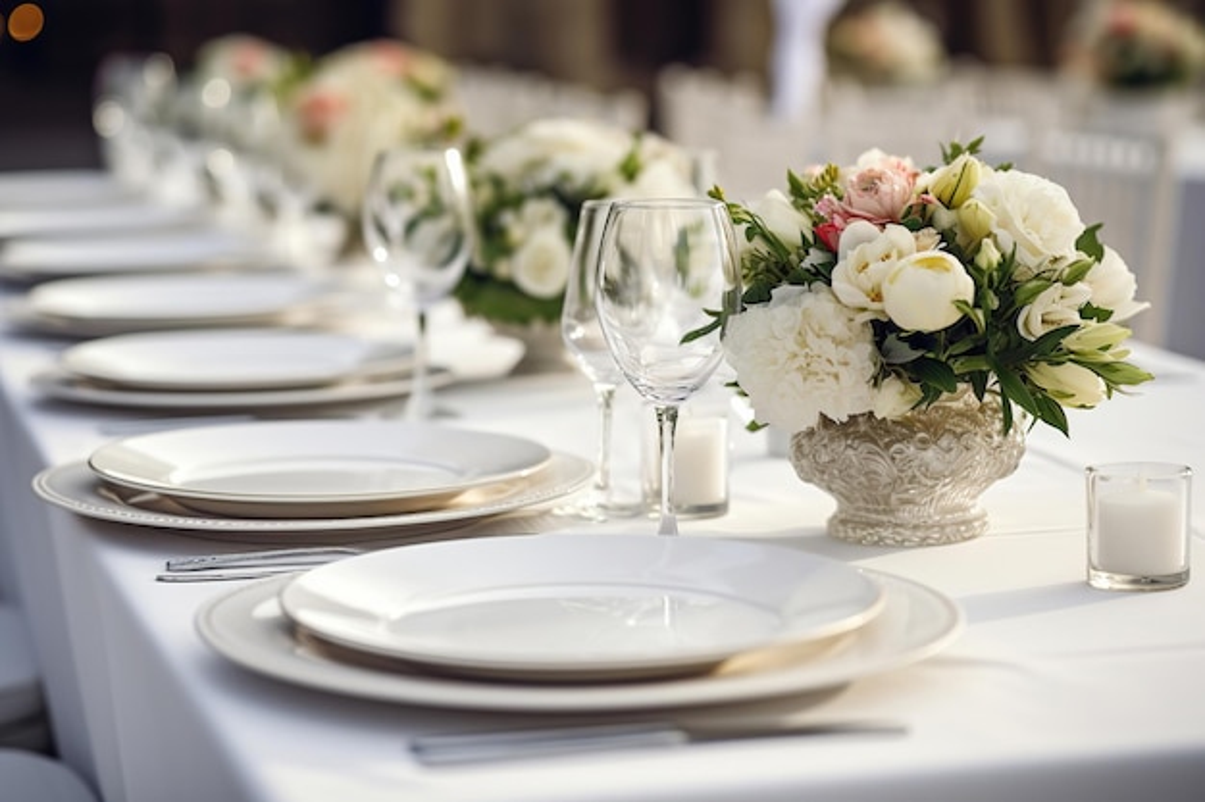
Confirm or deny: the empty wine glass at (666, 306) is wider than 0.03 m.
a) Yes
b) No

a) Yes

Depth estimate for the flower arrangement at (924, 295), please.
a) 1.0 m
b) 1.5 m

b) 1.5 m

How far is the cutlery at (618, 739) located from the flower arrangement at (924, 295)?
a) 0.2 m
b) 0.3 m
c) 0.1 m
d) 0.6 m

b) 0.3 m

